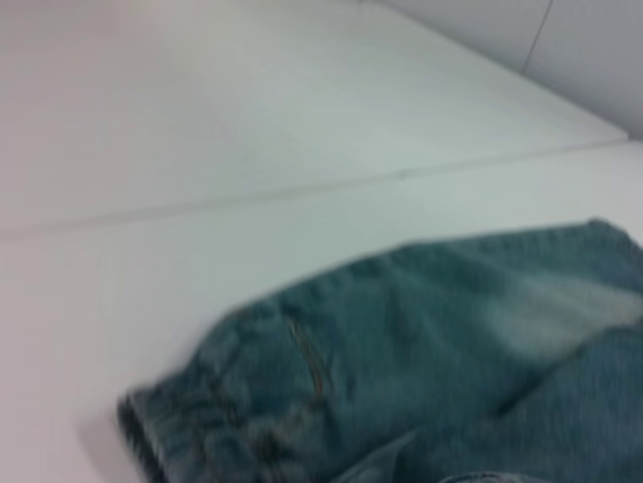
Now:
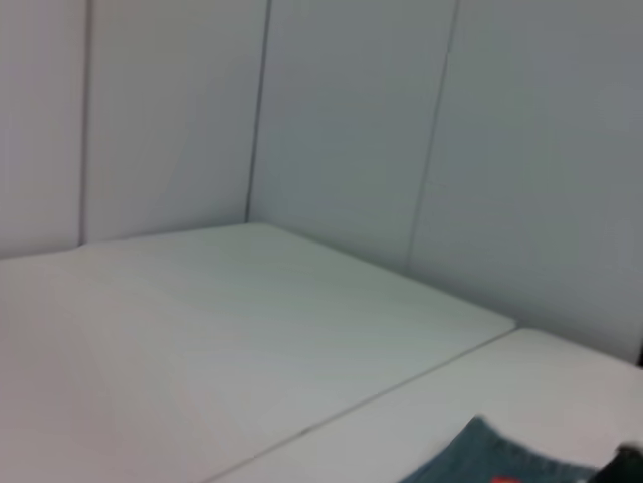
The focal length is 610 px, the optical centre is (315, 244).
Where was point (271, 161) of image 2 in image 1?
out of view
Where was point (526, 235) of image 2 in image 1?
out of view
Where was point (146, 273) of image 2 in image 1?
[262, 27]
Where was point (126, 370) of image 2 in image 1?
[244, 96]
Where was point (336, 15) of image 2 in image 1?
out of view
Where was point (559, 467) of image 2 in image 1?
out of view
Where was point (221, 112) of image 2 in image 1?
out of view
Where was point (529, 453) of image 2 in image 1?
[621, 230]
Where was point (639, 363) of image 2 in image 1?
out of view
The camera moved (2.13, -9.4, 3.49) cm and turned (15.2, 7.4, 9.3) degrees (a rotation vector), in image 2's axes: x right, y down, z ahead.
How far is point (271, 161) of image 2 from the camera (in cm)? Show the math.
Match in image 1: out of view, so can't triangulate
Depth ≈ 128.1 cm
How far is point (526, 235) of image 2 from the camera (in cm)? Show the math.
Match in image 1: out of view, so can't triangulate
Depth ≈ 96.4 cm
